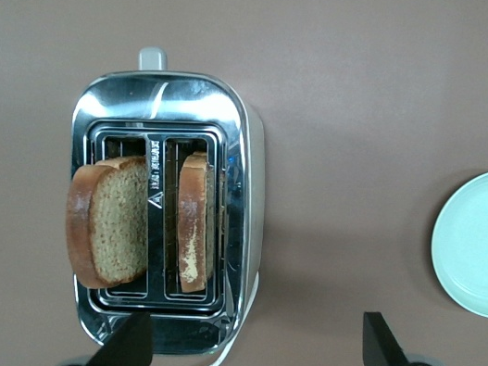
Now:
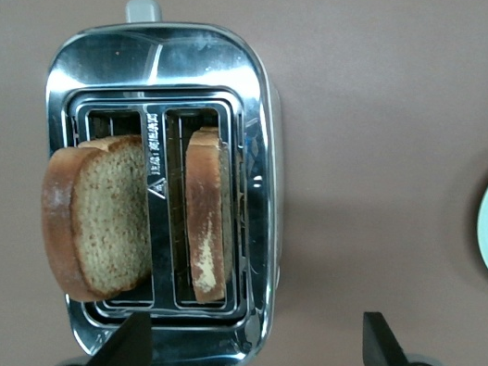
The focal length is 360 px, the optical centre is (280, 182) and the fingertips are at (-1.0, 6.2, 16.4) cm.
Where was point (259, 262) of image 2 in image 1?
[235, 263]
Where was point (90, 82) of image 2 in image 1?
[108, 114]
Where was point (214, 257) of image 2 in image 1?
[197, 253]
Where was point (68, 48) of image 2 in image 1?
[93, 88]
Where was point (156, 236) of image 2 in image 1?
[152, 238]
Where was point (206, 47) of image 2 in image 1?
[200, 92]
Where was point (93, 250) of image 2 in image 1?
[103, 246]
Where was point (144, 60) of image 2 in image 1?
[152, 99]
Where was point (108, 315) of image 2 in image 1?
[108, 303]
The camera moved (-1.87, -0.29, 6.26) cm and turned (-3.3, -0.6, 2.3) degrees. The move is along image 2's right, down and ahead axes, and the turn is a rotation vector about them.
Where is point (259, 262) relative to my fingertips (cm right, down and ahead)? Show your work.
Match in image 1: (235, 263)
Lens distortion: small
Without the rotation = (235, 263) rotated by (3.3, 0.6, -2.3) degrees = (242, 243)
Parallax in y = 243 - 262 = -19 px
Pixels from centre = 243 - 182 = 61 px
Depth = (focal length × move down - pixels from centre × move ahead) / parallax = (360 × (-0.29) - 61 × 6.26) / (-19) = (-104.4 - 381.86) / (-19) = -486.26 / (-19) = 25.6 cm
Right of the camera = (x - centre x) × depth / focal length = (259 - 280) × 25.6 / 360 = -1.5 cm
Down from the camera = (y - centre y) × depth / focal length = (262 - 182) × 25.6 / 360 = 5.7 cm
From the fingertips = (right, down, depth) - fingertips = (-1.5, 5.7, 25.6) - (-1.0, 6.2, 16.4) = (-0.5, -0.5, 9.2) cm
Between the fingers? no
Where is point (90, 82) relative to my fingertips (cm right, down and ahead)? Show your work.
Match in image 1: (108, 114)
Lens distortion: small
Without the rotation = (108, 114) rotated by (3.3, 0.6, -2.3) degrees = (108, 100)
Parallax in x = 108 - 90 = 18 px
Pixels from centre = 108 - 280 = -172 px
Depth = (focal length × move right - pixels from centre × move ahead) / parallax = (360 × (-1.87) - (-172) × 6.26) / 18 = (-673.2 - (-1076.72)) / 18 = 403.52 / 18 = 22.4 cm
Right of the camera ≈ -12.0 cm
Down from the camera ≈ -6.3 cm
From the fingertips = (right, down, depth) - fingertips = (-12.0, -6.3, 22.4) - (-1.0, 6.2, 16.4) = (-11.0, -12.5, 6.0) cm
Between the fingers? no
